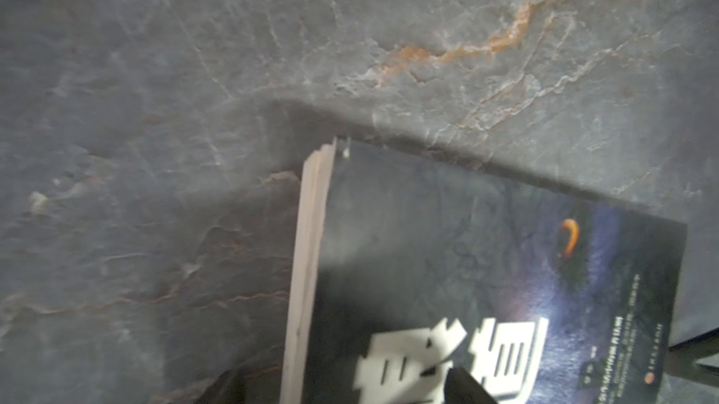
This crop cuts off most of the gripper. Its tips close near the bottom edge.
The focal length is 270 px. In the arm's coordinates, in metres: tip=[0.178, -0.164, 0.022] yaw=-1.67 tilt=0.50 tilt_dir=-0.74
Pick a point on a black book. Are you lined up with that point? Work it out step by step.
Black book: pixel (490, 275)
Where the gripper would land: (336, 389)
Offset right in the image ≈ 0.056 m
Offset up in the image ≈ 0.036 m
Image right, in the arm's axes = (cos(yaw), sin(yaw)) = (cos(-1.67), sin(-1.67)) = (-0.099, -0.995)
Image up, in the arm's axes = (-sin(yaw), cos(yaw)) = (0.995, -0.099)
Move = offset right × image right + offset up × image up = 0.056 × (-0.099, -0.995) + 0.036 × (0.995, -0.099) = (0.030, -0.059) m
Goal = tip + move = (0.178, -0.164) + (0.030, -0.059) = (0.208, -0.223) m
Length of the move = √(0.030² + (-0.059)²) = 0.066 m
Lined up (within 0.02 m)? 0.066 ≥ 0.02, so no
